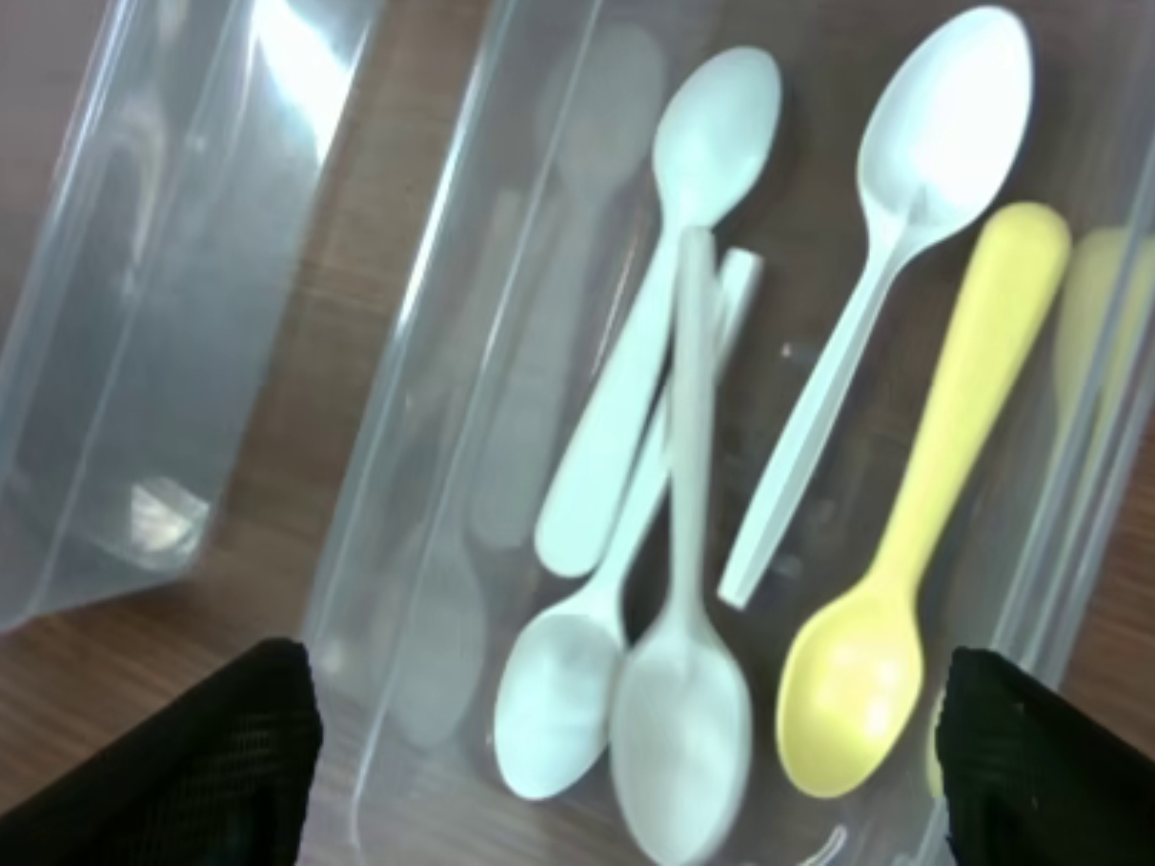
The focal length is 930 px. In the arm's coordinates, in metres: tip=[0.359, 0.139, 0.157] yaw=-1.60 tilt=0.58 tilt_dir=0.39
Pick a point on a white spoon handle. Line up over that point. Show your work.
White spoon handle: at (784, 481)
Going straight down, the gripper lands at: (785, 534)
Error right in the image ≈ 0.000 m
Error up in the image ≈ 0.014 m
Image right, in the arm's axes = (cos(yaw), sin(yaw)) = (cos(-1.60), sin(-1.60)) = (-0.029, -1.000)
Image up, in the arm's axes = (-sin(yaw), cos(yaw)) = (1.000, -0.029)
Move = error right * image right + error up * image up = 0.000 * (-0.029, -1.000) + 0.014 * (1.000, -0.029) = (0.014, 0.000) m
Target = tip + move = (0.359, 0.139) + (0.014, 0.000) = (0.373, 0.139) m
Length of the move = sqrt(0.014^2 + 0.000^2) = 0.014 m
Already lined up (within 0.02 m)? 0.014 < 0.02, so yes
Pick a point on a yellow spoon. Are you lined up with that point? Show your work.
Yellow spoon: at (853, 661)
Going straight down, the gripper lands at: (785, 534)
Error right in the image ≈ 0.018 m
Error up in the image ≈ -0.031 m
Image right, in the arm's axes = (cos(yaw), sin(yaw)) = (cos(-1.60), sin(-1.60)) = (-0.029, -1.000)
Image up, in the arm's axes = (-sin(yaw), cos(yaw)) = (1.000, -0.029)
Move = error right * image right + error up * image up = 0.018 * (-0.029, -1.000) + (-0.031) * (1.000, -0.029) = (-0.032, -0.017) m
Target = tip + move = (0.359, 0.139) + (-0.032, -0.017) = (0.327, 0.122) m
Length of the move = sqrt((-0.032)^2 + (-0.017)^2) = 0.036 m
Lined up (within 0.02 m)? 0.036 >= 0.02, so no
